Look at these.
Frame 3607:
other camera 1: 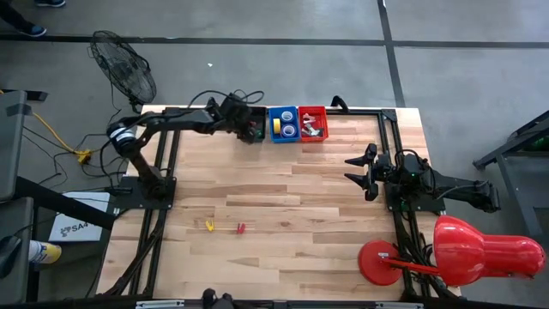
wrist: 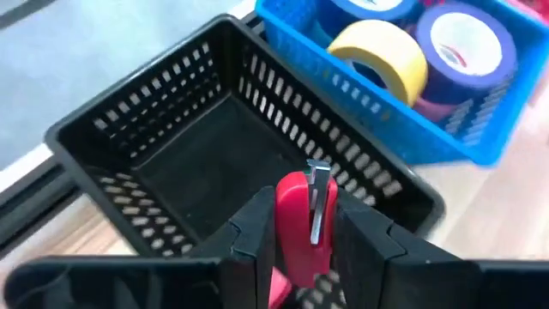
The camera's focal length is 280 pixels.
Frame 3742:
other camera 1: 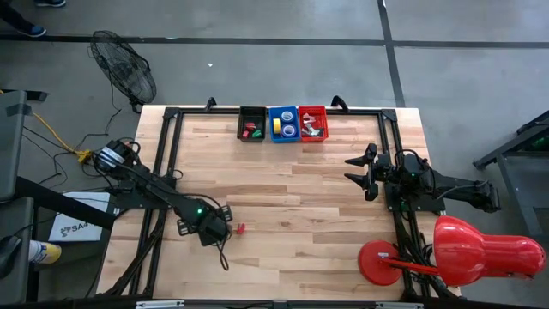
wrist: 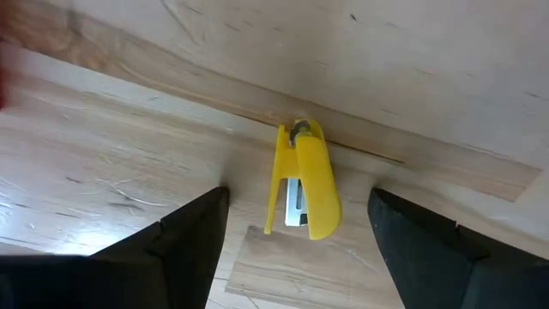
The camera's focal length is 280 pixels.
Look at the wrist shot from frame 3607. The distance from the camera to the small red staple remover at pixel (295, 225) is 9.2 centimetres.
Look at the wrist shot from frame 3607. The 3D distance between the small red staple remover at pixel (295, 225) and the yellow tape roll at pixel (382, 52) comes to 10.6 centimetres.
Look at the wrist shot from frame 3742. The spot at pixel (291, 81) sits 8.6 centimetres from the camera.
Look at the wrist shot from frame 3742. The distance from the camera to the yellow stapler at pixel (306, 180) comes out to 8.1 centimetres.
